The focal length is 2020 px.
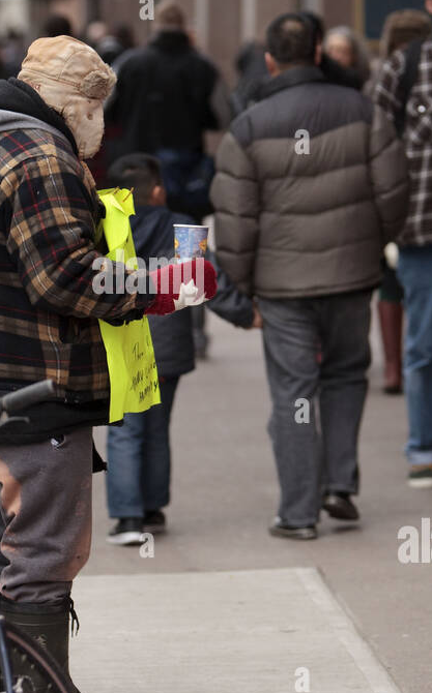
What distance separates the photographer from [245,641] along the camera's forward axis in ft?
22.4

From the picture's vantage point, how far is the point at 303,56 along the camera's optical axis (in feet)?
27.1

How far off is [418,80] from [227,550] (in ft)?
7.61

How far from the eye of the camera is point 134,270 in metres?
5.12

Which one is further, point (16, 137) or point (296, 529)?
point (296, 529)

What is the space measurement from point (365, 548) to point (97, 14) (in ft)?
111

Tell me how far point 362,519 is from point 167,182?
4.56m

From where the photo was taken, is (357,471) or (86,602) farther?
(357,471)

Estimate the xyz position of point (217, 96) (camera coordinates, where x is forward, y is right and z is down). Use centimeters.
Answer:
(1314, 1, -163)

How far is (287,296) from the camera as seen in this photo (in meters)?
8.20

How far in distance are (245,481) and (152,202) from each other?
2.04m

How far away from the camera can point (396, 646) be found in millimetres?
6761

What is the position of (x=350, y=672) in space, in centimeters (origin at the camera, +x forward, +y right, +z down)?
(644, 43, 104)

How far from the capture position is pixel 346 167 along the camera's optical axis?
8211 mm

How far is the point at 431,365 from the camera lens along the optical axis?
909 cm

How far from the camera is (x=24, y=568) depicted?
5402 millimetres

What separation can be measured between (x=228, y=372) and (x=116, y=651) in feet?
19.6

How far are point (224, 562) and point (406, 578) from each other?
0.74 m

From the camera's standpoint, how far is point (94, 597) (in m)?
7.39

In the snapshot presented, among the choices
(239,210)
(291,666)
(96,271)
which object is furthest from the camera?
(239,210)

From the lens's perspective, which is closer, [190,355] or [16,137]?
[16,137]

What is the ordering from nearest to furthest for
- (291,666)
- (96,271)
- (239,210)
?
(96,271) < (291,666) < (239,210)

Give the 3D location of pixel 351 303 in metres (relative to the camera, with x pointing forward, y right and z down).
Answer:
(8.30, 0.56, -0.18)
